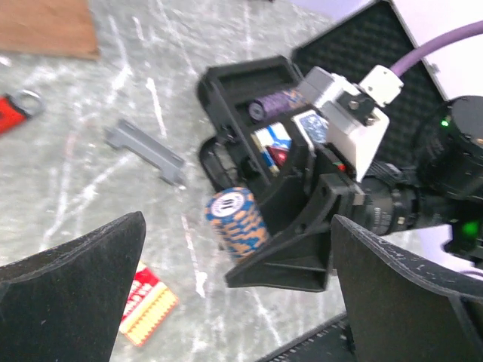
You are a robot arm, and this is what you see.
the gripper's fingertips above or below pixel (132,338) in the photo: above
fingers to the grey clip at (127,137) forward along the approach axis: 9 inches
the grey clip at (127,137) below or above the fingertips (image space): above
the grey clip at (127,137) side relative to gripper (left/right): left
